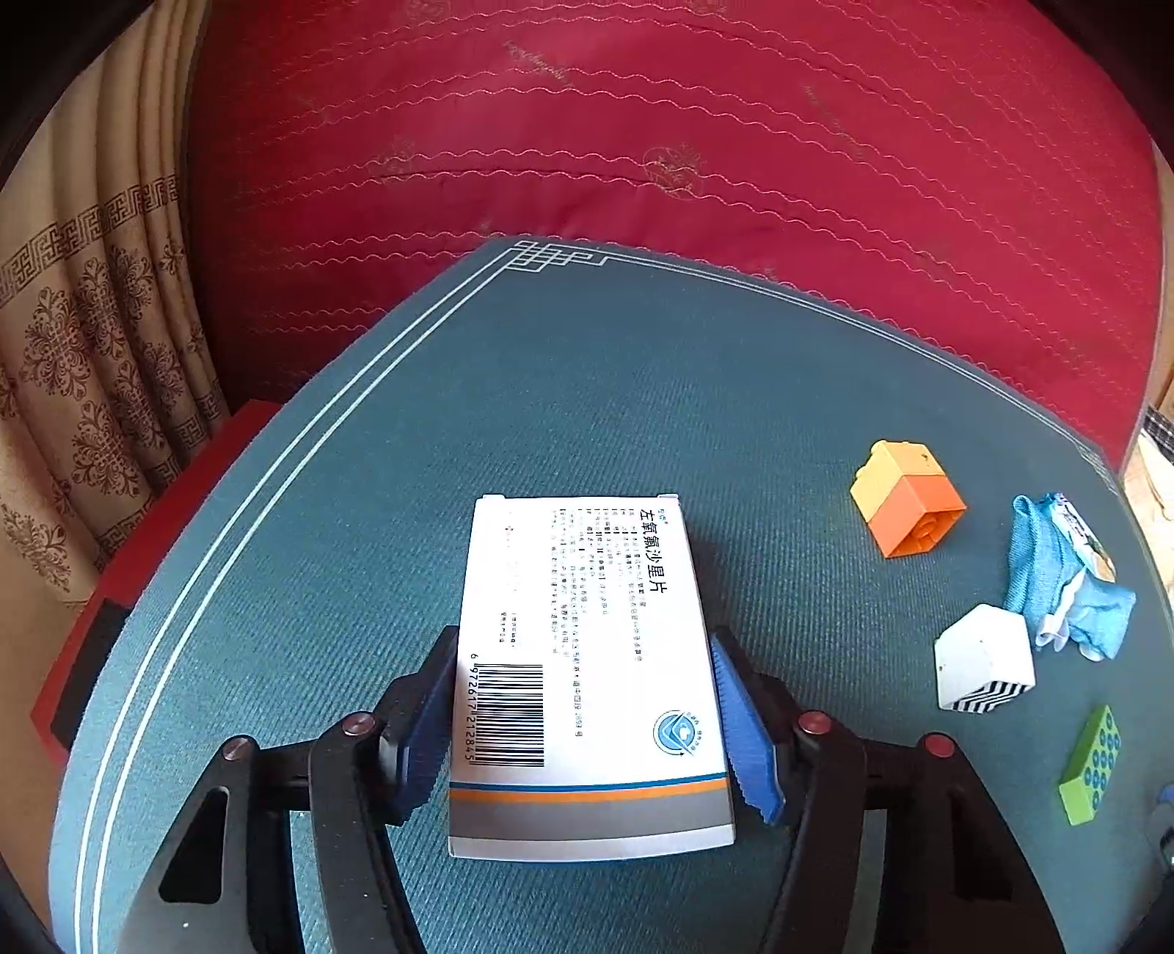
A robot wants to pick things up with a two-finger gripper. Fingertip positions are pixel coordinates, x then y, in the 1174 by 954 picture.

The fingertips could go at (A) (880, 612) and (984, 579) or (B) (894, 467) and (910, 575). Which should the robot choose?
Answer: B

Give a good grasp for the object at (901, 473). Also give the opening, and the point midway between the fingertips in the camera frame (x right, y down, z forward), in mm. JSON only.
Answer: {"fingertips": [[854, 443], [954, 590]], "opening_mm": 88, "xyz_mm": [141, -4, 169]}

